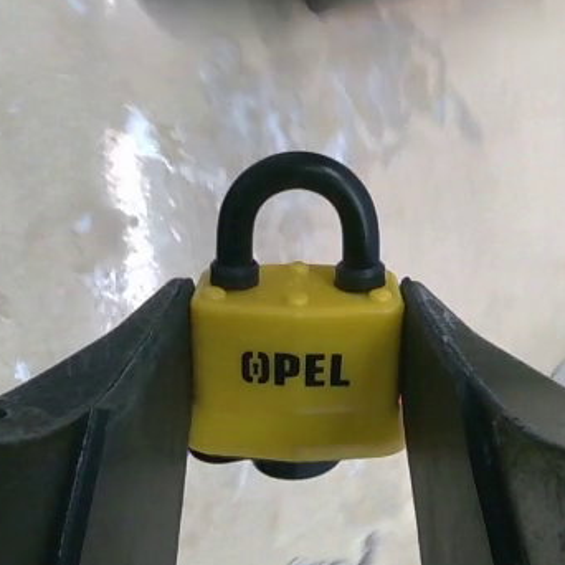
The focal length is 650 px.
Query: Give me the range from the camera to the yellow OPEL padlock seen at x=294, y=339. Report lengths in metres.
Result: Roughly 0.127 m
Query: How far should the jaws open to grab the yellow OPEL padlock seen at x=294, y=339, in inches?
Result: Roughly 1.6 in
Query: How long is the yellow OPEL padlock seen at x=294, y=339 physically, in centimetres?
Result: Roughly 6.3 cm
